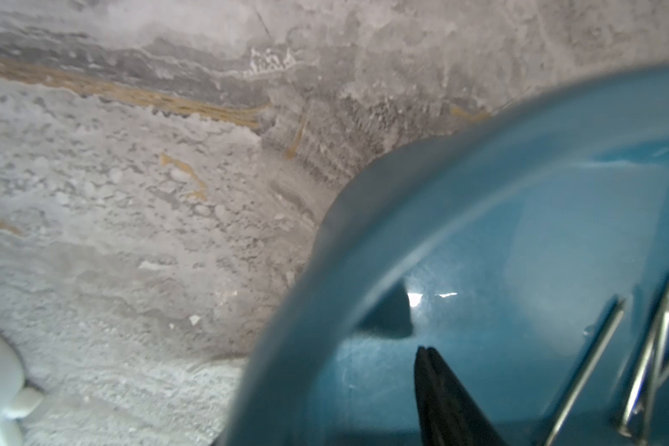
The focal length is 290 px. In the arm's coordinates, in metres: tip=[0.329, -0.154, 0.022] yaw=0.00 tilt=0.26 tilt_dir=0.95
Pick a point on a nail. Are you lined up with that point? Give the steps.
Nail: at (613, 321)
Where the gripper would land: (357, 354)
Gap right in the picture ≈ 0.098 m
Gap up in the picture ≈ 0.002 m
Picture right, in the arm's axes = (cos(yaw), sin(yaw)) = (cos(0.00), sin(0.00)) = (1.000, 0.000)
Picture up, in the arm's axes = (-sin(yaw), cos(yaw)) = (0.000, 1.000)
Move = gap right × picture right + gap up × picture up = 0.098 × (1.000, 0.000) + 0.002 × (0.000, 1.000) = (0.098, 0.002) m
Goal = tip + move = (0.329, -0.154) + (0.098, 0.002) = (0.427, -0.152) m
Length of the move = √(0.098² + 0.002²) = 0.098 m
Lined up (within 0.02 m)? 0.098 ≥ 0.02, so no
